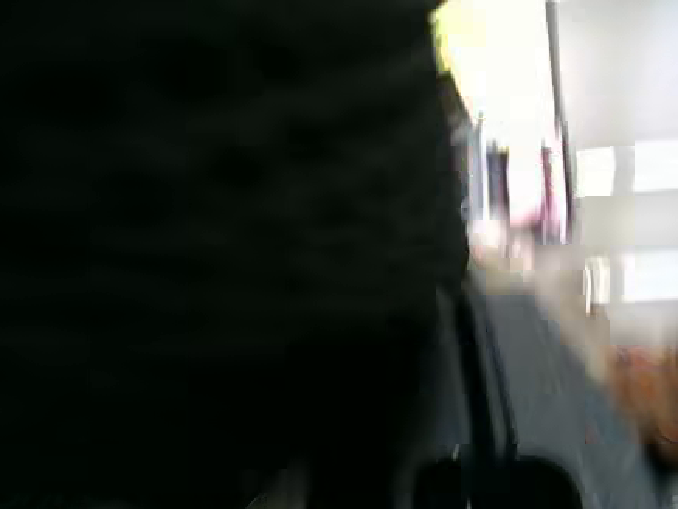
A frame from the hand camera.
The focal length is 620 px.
depth to the surface at (405, 458) - 2.5in
measured distance the surface at (438, 388) to the surface at (495, 343) - 0.3in
the surface at (495, 343) depth from viewpoint - 2.8in
real distance the surface at (405, 458) to the surface at (505, 337) - 0.7in
the surface at (590, 385) z distance from camera - 2.7in
the surface at (610, 450) range from camera - 2.4in
viewer distance to the surface at (505, 337) - 2.8in
